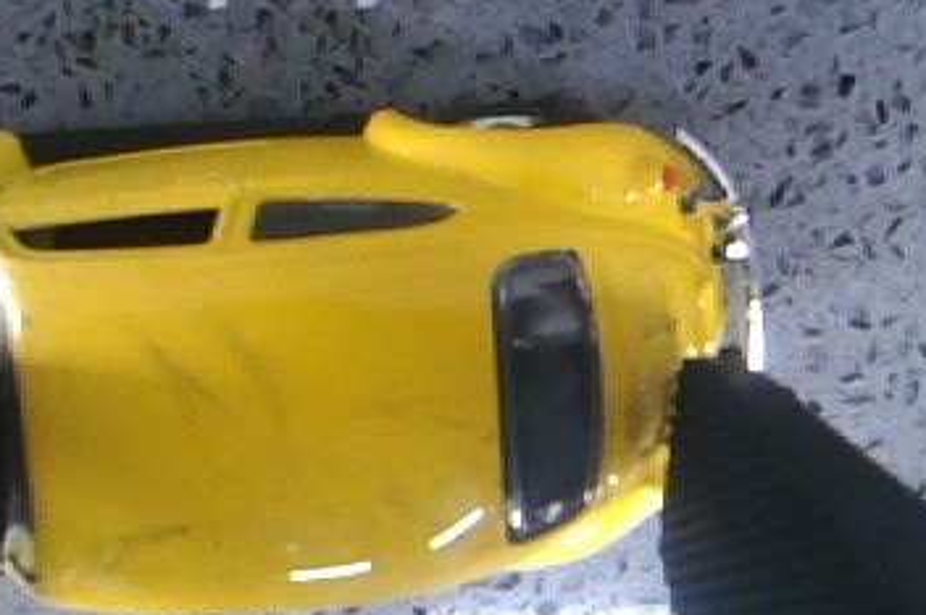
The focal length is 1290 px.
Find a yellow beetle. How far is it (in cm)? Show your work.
Position in the image: (335, 366)
Endpoints: (223, 140), (248, 610)
Size in the image = sqrt((248 - 223)**2 + (610 - 140)**2) = 471 px
Real size ~ 4.2 cm
Distance = focal length * real size / size in the image = 1290 * 4.2 / 471 = 11.5 cm
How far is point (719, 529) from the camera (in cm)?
10.3
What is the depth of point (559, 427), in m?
0.112
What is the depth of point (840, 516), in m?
0.087
